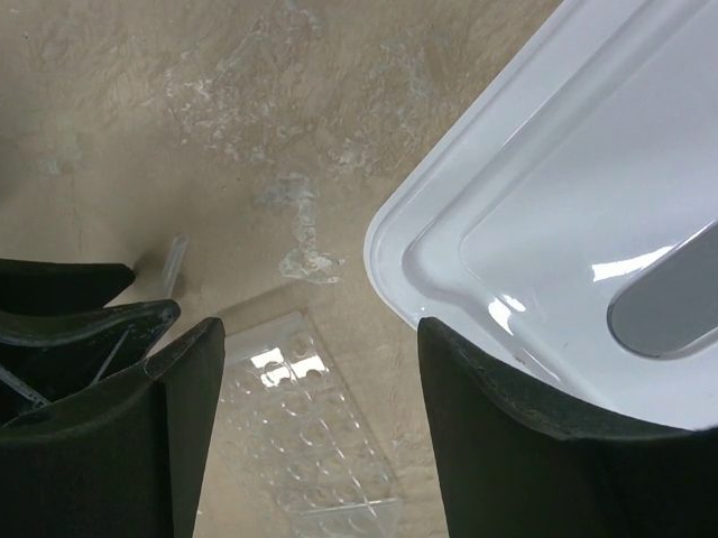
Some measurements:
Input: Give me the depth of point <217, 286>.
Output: I'd say 10.7 in.
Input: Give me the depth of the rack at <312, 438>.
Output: I'd say 11.4 in.
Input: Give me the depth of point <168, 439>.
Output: I'd say 3.7 in.
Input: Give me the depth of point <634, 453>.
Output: I'd say 1.9 in.
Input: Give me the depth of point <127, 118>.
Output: I'd say 9.9 in.
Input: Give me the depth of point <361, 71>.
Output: I'd say 8.3 in.
